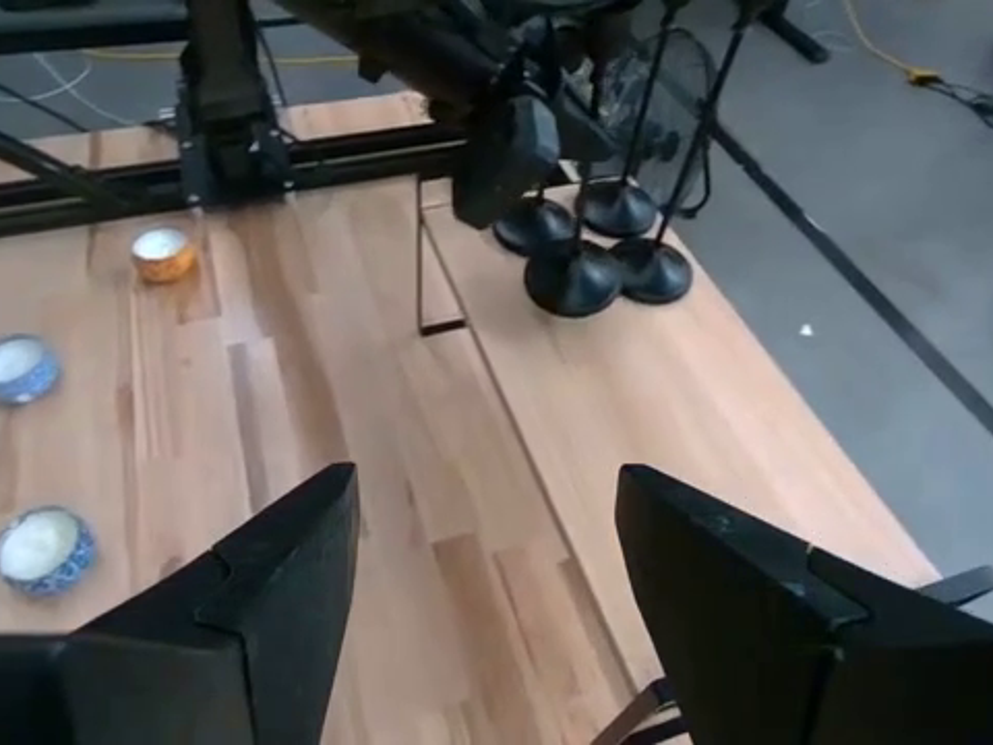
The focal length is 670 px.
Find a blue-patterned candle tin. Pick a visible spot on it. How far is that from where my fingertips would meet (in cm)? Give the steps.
Where the fingertips would meet: pixel (502, 487), depth ≈ 10.9 cm
Blue-patterned candle tin: pixel (44, 520), depth ≈ 49.6 cm
Forward = object depth - fingertip depth = 49.6 - 10.9 = 38.7 cm
Right of the fingertips ≈ -30.4 cm
Down from the fingertips ≈ 9.1 cm
Straight-line distance = √(forward² + right² + down²) = √(38.7² + (-30.4)² + 9.1²) = 50.0 cm
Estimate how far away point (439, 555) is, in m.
0.53
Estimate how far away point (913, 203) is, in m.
2.27
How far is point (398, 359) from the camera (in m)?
0.65
